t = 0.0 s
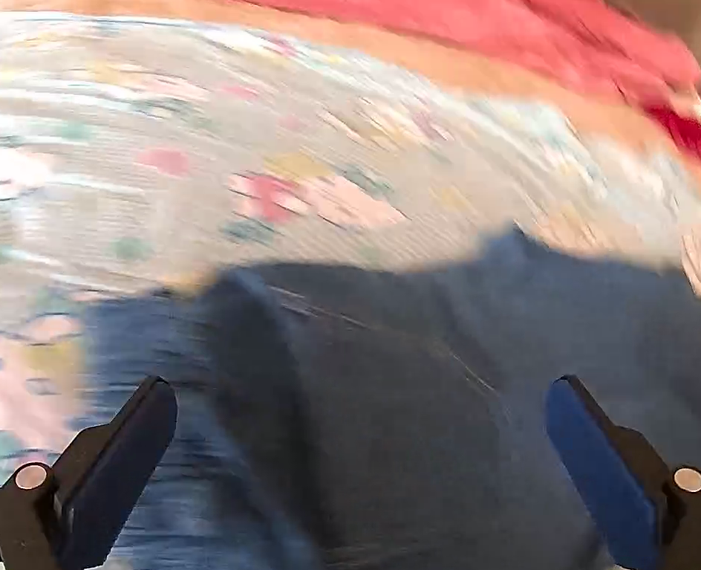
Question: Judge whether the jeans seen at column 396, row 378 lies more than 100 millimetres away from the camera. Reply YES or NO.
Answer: YES

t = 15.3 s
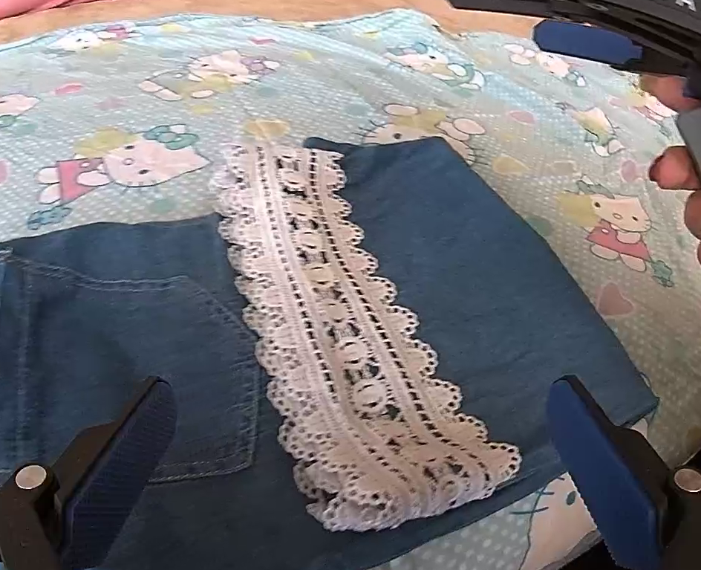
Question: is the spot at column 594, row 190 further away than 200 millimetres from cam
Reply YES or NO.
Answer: YES

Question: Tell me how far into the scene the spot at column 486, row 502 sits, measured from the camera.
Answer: 163 millimetres

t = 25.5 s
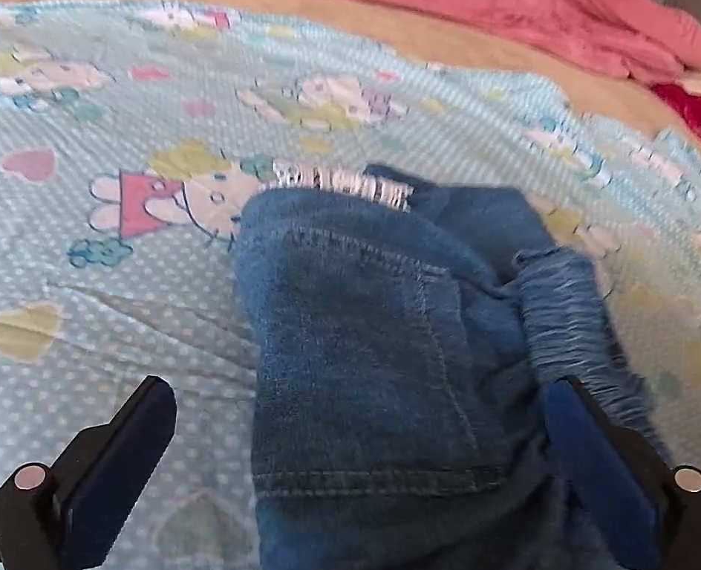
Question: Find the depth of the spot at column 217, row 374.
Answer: 165 millimetres

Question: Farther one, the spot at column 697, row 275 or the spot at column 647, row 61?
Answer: the spot at column 647, row 61

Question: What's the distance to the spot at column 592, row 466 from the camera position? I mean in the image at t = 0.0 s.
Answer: 79 millimetres

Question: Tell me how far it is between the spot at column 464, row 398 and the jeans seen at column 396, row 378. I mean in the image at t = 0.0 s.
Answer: 37 millimetres

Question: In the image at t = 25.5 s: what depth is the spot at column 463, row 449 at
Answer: 118 millimetres

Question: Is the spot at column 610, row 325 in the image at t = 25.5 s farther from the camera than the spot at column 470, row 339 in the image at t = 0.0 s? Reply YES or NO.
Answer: NO

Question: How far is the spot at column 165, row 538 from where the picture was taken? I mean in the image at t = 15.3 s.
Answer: 127 millimetres

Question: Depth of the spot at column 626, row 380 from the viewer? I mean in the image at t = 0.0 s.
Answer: 258 millimetres

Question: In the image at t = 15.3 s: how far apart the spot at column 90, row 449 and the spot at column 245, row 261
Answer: 140 millimetres

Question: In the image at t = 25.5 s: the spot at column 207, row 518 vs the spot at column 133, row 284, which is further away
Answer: the spot at column 133, row 284

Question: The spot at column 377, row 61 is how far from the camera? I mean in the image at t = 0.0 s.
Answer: 513 millimetres

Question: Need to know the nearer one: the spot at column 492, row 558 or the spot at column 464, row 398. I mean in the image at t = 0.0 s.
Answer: the spot at column 492, row 558

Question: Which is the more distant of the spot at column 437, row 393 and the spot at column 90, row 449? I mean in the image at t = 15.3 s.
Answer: the spot at column 437, row 393

